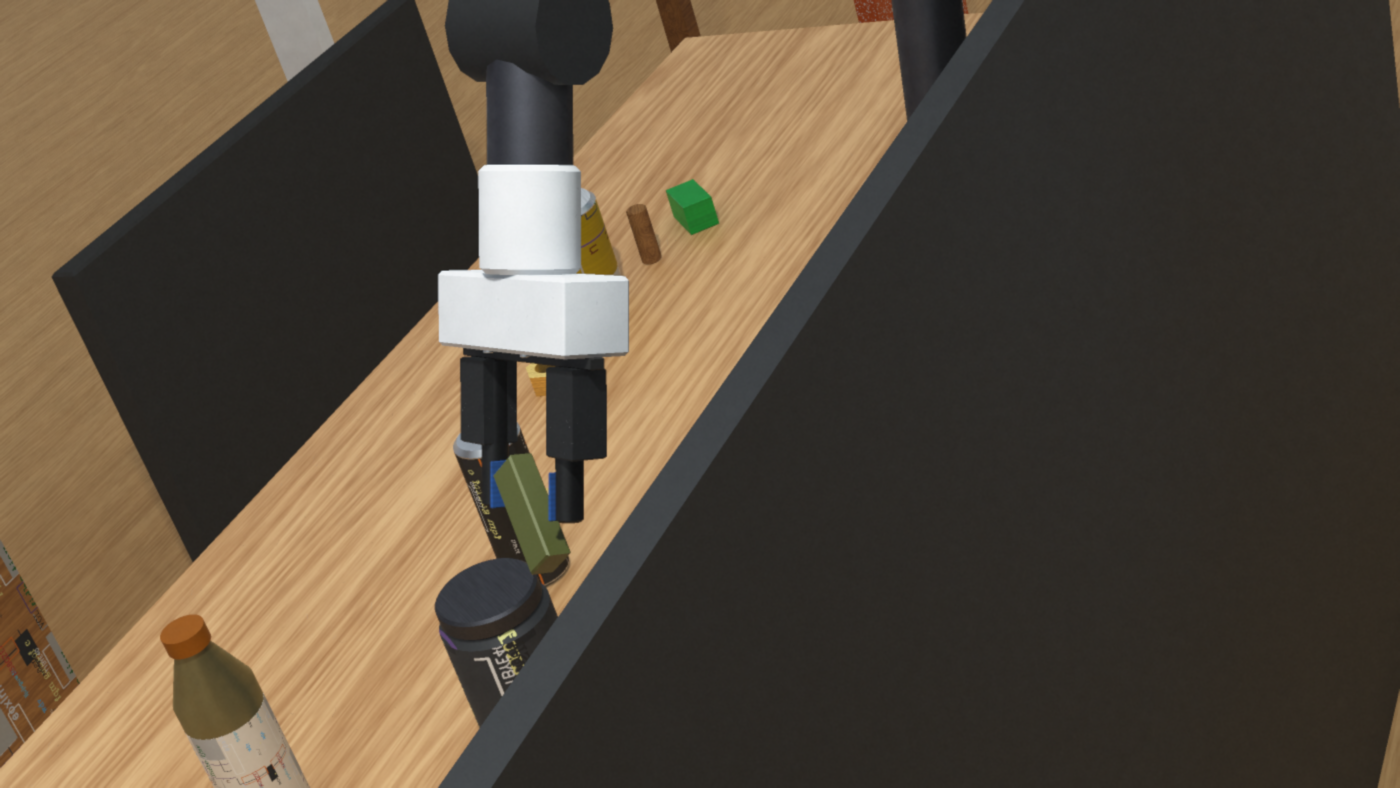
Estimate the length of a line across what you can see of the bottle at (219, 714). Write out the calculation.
True size ≈ 5.5 cm
Edge pixels: (185, 732), (263, 693)
Size in pixels = √((263 − 185)² + (732 − 693)²) = 87 px
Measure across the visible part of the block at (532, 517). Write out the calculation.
True size ≈ 6.4 cm
Edge pixels: (509, 457), (553, 569)
Size in pixels = √((553 − 509)² + (569 − 457)²) = 120 px
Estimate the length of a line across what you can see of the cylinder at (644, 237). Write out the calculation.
True size ≈ 6.2 cm
Edge pixels: (634, 205), (653, 263)
Size in pixels = √((653 − 634)² + (263 − 205)²) = 61 px
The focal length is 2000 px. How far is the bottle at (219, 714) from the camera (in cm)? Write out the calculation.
Distance = focal length × true size / size in pixels = 2000 × 5.5 / 87 = 126.4 cm
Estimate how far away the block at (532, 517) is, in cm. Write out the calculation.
Distance = focal length × true size / size in pixels = 2000 × 6.4 / 120 = 106.7 cm
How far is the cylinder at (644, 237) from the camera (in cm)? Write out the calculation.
Distance = focal length × true size / size in pixels = 2000 × 6.2 / 61 = 203.3 cm
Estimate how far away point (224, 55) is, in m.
5.302
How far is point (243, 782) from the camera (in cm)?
133.8
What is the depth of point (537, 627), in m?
1.307
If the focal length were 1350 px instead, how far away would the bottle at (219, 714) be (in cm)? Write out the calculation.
Distance = focal length × true size / size in pixels = 1350 × 5.5 / 87 = 85.3 cm
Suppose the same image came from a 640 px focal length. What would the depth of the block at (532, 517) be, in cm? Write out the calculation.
Distance = focal length × true size / size in pixels = 640 × 6.4 / 120 = 34.1 cm
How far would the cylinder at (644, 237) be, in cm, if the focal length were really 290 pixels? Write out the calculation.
Distance = focal length × true size / size in pixels = 290 × 6.2 / 61 = 29.5 cm
